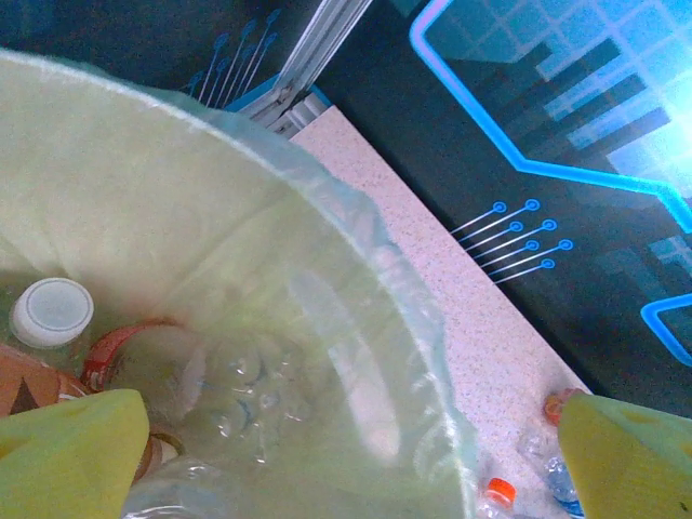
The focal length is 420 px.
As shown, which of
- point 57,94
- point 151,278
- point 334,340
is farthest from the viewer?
point 151,278

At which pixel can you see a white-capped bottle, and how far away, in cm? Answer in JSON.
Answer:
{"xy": [49, 314], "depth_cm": 20.6}

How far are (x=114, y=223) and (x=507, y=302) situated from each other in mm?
596

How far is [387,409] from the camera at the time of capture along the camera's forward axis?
163 mm

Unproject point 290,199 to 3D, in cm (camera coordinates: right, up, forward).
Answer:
(-2.0, 2.1, 14.9)

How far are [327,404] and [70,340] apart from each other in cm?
14.1

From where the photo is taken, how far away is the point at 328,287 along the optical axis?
167 millimetres

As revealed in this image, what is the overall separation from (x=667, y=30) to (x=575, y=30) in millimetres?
74

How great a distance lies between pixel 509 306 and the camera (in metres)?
0.66

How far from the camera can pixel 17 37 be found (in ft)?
0.66

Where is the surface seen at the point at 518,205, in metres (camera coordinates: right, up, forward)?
(0.231, 0.071, 0.562)

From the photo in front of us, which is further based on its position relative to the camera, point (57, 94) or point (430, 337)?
point (430, 337)

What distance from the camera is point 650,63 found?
392mm

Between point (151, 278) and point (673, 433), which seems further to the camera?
point (151, 278)

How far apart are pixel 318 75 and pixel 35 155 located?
1.643 feet

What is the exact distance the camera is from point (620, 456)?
0.07 meters

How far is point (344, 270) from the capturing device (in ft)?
0.52

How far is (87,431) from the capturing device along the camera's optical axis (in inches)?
2.94
